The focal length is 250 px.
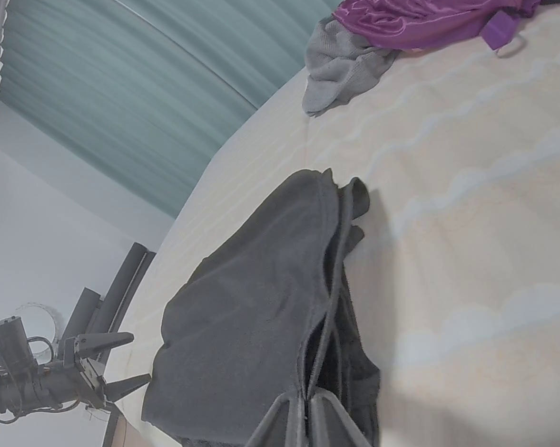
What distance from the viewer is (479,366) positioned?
0.209ft

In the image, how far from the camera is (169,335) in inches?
10.71

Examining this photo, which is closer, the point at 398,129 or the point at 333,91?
the point at 398,129

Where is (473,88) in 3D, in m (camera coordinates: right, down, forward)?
(0.152, -0.118, 0.156)

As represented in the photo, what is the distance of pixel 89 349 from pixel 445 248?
357 millimetres

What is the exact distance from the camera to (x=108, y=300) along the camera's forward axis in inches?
76.11

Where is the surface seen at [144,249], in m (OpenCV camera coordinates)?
(-1.410, 0.232, 2.394)

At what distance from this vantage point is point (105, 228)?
223.9 centimetres

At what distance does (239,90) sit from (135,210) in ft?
5.49

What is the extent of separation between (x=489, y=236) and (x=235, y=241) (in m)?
0.22

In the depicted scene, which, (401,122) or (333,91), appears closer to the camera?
(401,122)

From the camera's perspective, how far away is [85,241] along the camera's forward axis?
2.07 meters

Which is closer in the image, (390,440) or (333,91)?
(390,440)

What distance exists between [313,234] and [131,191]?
112.45 inches

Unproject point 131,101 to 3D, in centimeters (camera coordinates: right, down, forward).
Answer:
(-117.1, -99.1, 173.9)

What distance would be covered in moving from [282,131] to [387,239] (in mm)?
440

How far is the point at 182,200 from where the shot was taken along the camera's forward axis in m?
2.46

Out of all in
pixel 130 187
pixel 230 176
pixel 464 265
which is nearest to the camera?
pixel 464 265

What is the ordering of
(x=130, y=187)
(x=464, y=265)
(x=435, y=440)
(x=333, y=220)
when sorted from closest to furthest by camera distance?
(x=435, y=440), (x=464, y=265), (x=333, y=220), (x=130, y=187)

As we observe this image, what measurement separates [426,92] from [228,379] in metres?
0.30

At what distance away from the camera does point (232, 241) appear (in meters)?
0.26

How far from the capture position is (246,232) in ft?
0.79

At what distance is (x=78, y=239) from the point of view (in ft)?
6.65
